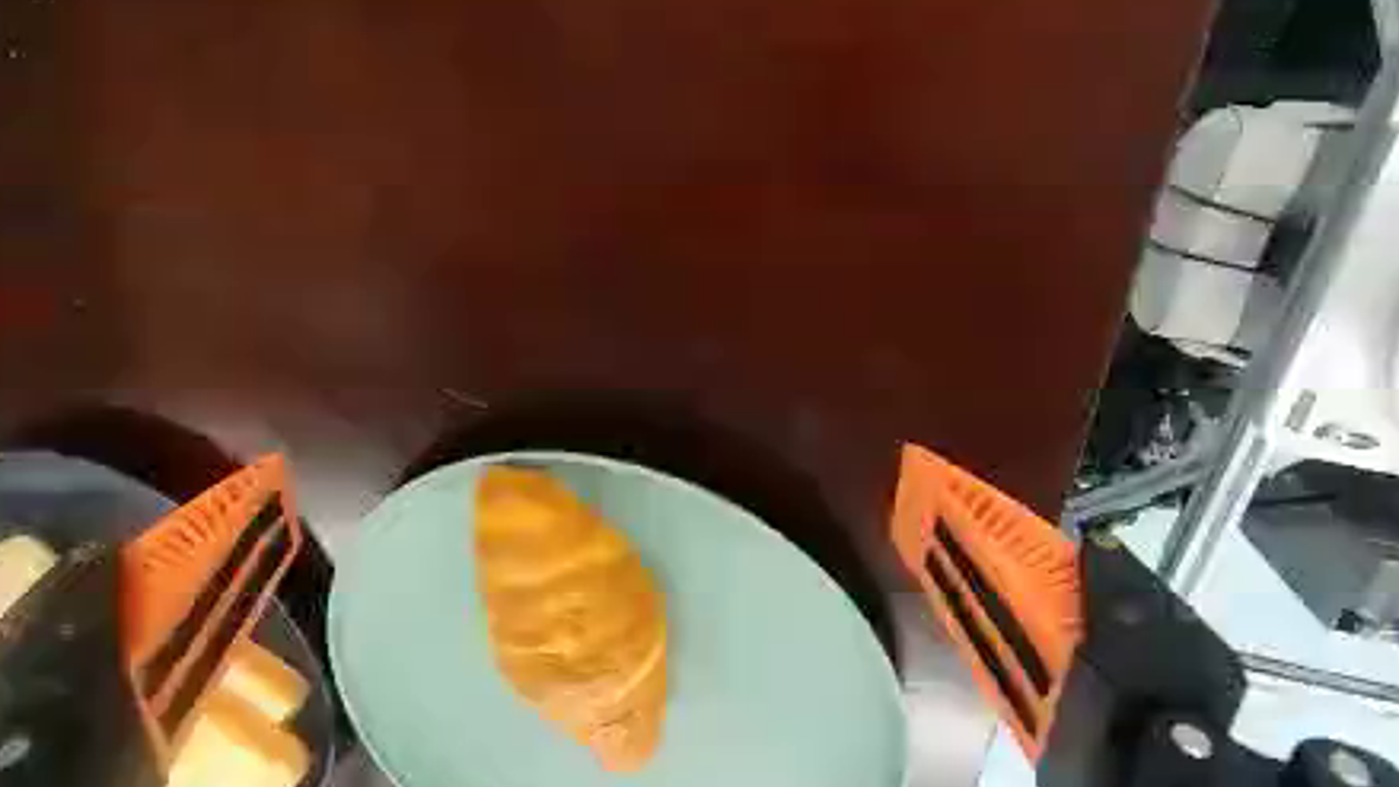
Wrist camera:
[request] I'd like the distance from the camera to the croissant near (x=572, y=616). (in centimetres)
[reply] 27.4 cm
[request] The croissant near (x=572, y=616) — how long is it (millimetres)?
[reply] 96 mm
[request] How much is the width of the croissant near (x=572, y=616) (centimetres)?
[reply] 6.7 cm
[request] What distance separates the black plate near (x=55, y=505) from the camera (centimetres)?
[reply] 38.4 cm
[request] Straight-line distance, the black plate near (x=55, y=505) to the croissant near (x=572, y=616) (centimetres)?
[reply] 28.7 cm
